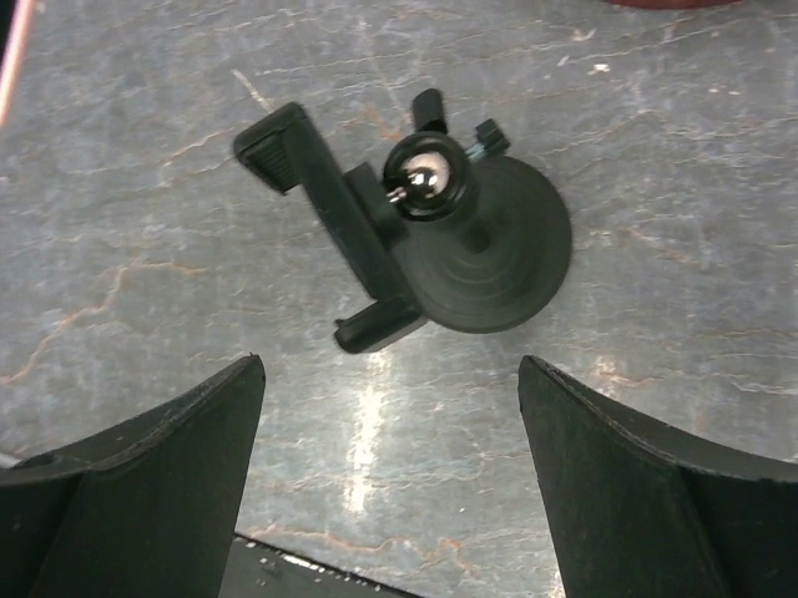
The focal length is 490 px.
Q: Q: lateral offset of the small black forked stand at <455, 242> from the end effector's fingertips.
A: 0.038 m right
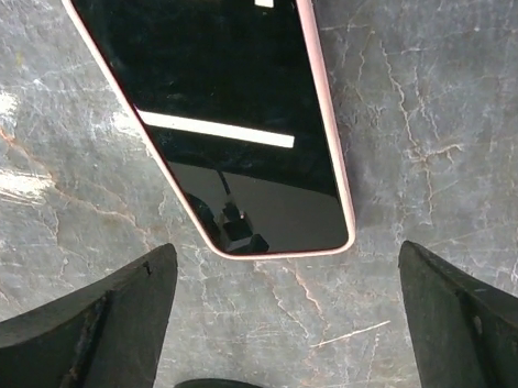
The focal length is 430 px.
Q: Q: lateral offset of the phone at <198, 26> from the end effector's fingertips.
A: 0.028 m left
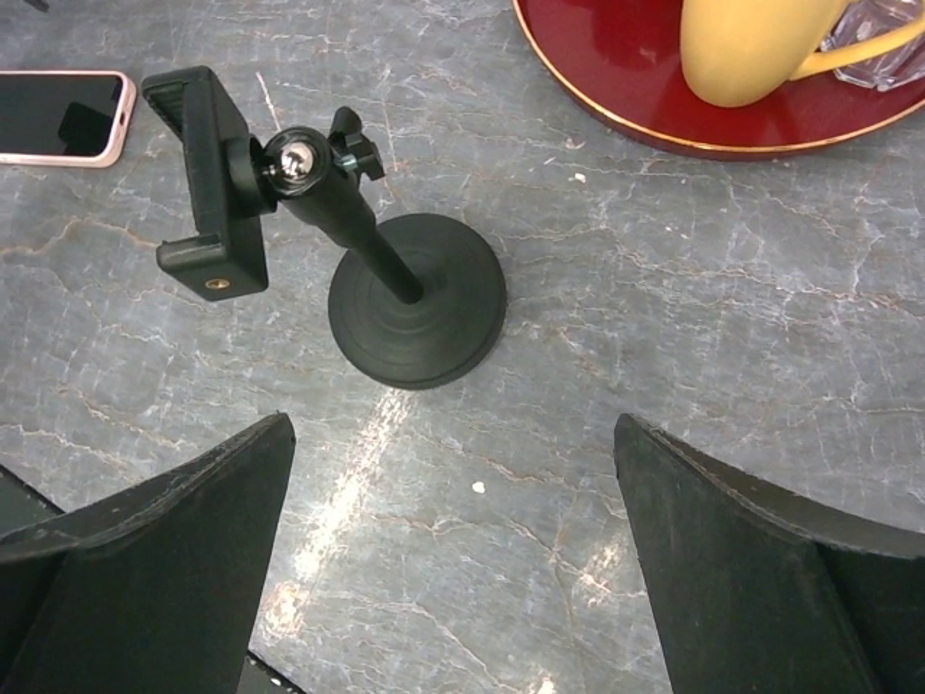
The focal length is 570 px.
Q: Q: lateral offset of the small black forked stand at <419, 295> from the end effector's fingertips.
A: 0.021 m left
